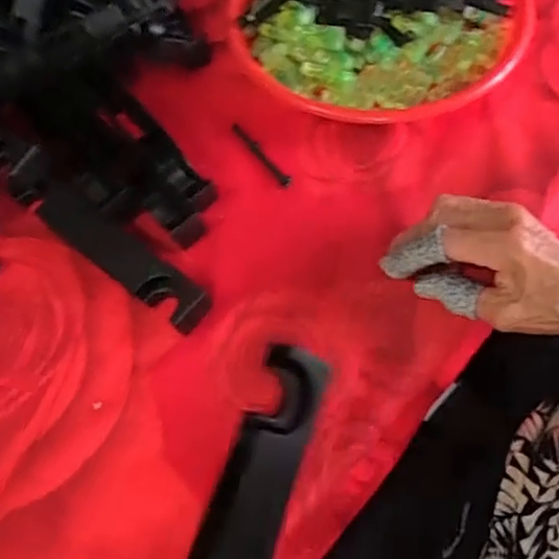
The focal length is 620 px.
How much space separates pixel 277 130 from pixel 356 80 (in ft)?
0.249

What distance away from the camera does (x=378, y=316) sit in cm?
41.7

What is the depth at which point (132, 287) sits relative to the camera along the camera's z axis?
45.1 centimetres

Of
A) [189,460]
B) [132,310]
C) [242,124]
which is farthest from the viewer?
[242,124]

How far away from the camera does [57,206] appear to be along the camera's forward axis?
49.1 centimetres

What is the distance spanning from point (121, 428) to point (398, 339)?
0.186 m

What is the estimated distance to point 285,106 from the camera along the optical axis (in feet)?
1.534

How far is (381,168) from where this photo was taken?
1.511 feet

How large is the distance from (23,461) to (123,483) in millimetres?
69

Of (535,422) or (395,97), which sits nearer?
(535,422)

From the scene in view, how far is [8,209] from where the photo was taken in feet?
1.652

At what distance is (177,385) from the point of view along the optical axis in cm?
41.7

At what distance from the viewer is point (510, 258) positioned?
1.154 ft

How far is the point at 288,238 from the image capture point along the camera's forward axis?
0.446 metres

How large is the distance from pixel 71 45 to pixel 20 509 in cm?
33.9

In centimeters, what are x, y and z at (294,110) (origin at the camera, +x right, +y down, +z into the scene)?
(1.1, -13.0, 46.4)

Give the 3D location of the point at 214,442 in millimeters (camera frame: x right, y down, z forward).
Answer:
(-38, 97, 396)

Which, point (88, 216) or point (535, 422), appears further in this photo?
point (88, 216)

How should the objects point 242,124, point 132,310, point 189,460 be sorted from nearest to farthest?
point 189,460
point 132,310
point 242,124

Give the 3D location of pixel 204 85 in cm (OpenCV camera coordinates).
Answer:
(-6.5, -16.9, 52.9)

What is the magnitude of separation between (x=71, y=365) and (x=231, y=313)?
112mm

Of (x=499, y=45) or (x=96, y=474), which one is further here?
(x=499, y=45)

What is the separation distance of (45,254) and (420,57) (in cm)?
33.3
